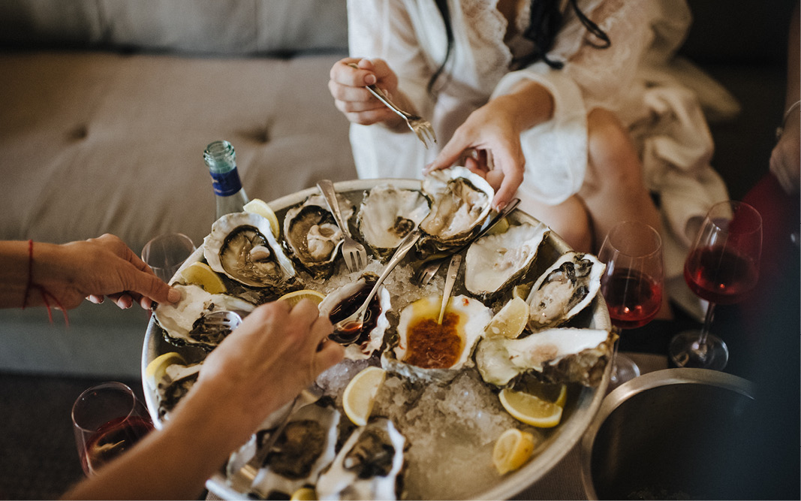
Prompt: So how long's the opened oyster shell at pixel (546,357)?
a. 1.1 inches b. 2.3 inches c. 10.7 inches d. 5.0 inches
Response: d.

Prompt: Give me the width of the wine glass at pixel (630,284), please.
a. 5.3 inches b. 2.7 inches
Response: b.

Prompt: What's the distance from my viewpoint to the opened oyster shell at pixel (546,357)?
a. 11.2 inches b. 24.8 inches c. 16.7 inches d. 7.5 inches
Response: b.

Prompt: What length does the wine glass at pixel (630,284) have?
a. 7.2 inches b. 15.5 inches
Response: a.

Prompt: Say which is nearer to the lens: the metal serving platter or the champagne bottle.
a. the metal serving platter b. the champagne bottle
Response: a.

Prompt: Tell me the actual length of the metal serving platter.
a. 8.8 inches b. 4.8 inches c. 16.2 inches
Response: c.

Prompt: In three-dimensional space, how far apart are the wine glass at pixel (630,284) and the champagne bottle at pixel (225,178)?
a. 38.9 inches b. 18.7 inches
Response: b.

